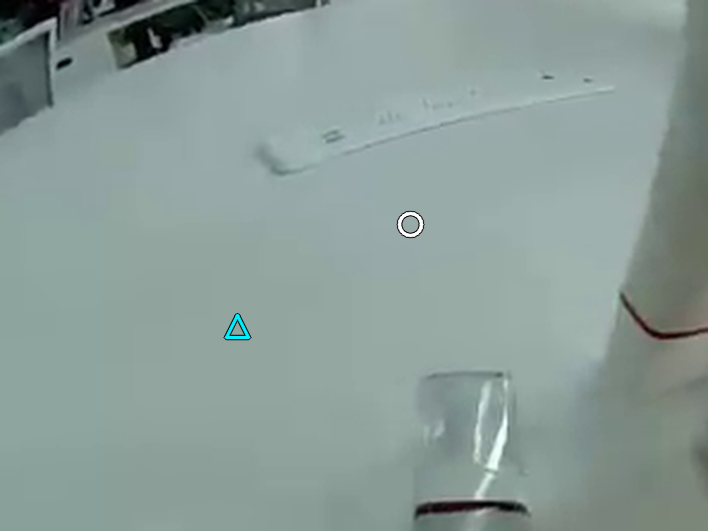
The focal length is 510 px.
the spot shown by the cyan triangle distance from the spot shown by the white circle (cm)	9.3
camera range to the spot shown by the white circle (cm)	23.9
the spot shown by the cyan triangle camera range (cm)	20.2
